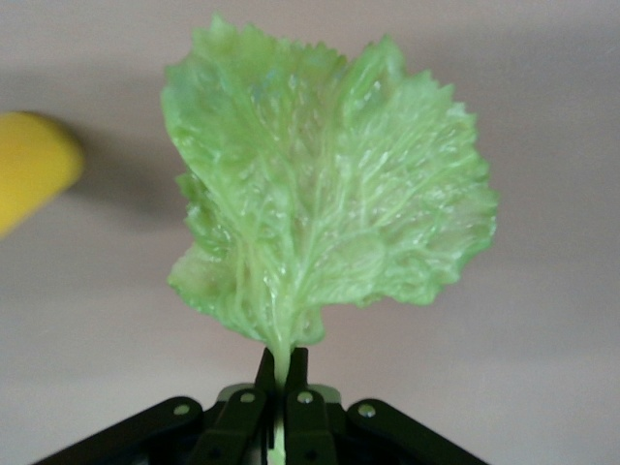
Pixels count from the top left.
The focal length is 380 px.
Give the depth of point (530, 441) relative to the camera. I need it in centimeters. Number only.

33.1

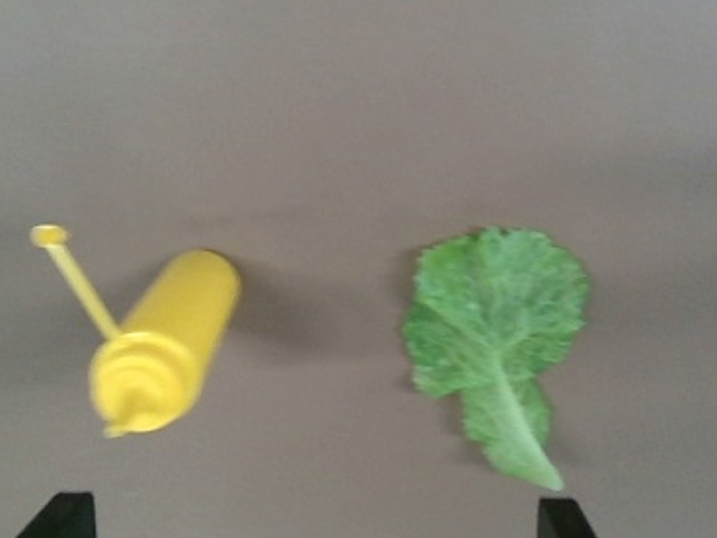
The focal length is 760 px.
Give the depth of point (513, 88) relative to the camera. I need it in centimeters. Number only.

44.3

